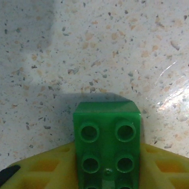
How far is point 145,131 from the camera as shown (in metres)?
0.089

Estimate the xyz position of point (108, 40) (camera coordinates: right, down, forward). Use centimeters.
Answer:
(0.7, -2.8, 8.0)

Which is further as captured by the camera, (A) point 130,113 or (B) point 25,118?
(B) point 25,118

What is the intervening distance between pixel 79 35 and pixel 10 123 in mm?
66

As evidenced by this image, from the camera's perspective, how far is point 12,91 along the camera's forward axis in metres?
0.090

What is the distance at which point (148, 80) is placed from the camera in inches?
3.26

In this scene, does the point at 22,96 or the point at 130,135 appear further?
the point at 22,96

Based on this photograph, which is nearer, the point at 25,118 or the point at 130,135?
the point at 130,135

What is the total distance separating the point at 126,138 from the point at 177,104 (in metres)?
0.039

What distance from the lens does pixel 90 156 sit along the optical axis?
0.236 ft

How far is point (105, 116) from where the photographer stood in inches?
2.74

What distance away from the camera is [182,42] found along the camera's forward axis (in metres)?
0.077

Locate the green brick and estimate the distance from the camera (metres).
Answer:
(107,130), 0.071 metres

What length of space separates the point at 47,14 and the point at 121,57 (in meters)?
0.044

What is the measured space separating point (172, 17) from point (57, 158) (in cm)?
8.9

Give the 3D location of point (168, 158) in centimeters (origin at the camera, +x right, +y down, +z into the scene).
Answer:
(3.4, 2.9, 6.7)

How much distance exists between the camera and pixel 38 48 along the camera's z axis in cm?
8.4

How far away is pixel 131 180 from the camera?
7.7cm
